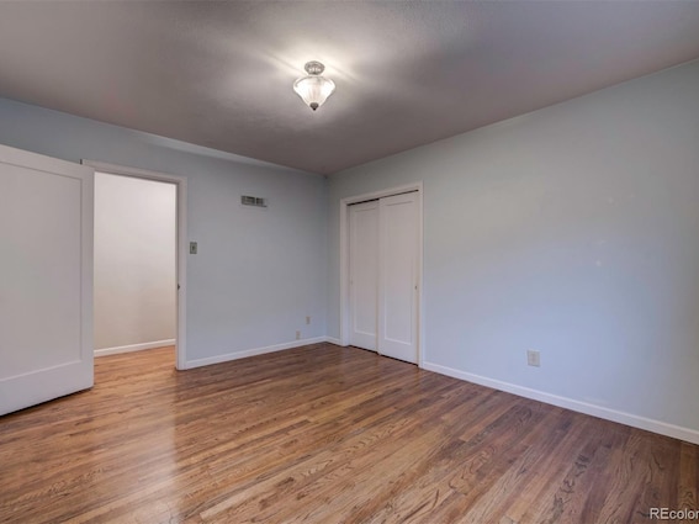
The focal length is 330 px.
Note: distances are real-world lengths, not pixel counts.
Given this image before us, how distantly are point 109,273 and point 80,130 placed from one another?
203cm

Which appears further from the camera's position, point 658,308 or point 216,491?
point 658,308

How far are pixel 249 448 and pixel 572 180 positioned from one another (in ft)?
10.3

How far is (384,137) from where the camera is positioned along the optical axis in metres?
3.50

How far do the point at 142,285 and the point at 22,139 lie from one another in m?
2.31

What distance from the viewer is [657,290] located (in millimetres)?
2409

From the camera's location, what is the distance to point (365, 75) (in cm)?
233

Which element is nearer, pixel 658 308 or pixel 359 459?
pixel 359 459

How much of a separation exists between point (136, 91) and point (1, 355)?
226cm

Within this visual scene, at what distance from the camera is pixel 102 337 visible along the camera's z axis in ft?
13.7

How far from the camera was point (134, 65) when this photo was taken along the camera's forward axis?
2.16m

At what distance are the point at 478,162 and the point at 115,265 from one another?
15.3ft

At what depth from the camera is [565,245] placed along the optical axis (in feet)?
9.21

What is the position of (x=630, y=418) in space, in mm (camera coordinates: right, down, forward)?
(2031, 1136, 2495)

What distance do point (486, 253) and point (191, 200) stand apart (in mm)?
3215

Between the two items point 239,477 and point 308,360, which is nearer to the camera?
point 239,477

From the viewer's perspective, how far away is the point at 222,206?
397cm

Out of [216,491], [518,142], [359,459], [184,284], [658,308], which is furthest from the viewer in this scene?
[184,284]

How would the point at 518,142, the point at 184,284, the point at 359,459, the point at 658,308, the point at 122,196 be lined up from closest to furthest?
the point at 359,459 < the point at 658,308 < the point at 518,142 < the point at 184,284 < the point at 122,196

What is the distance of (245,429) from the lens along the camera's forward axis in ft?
7.68

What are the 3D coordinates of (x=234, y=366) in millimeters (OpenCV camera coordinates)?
(-1329, 1210, 3768)

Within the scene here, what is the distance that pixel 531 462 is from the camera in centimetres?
203

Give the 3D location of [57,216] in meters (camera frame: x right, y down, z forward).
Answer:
(-2.50, -0.39, 2.73)
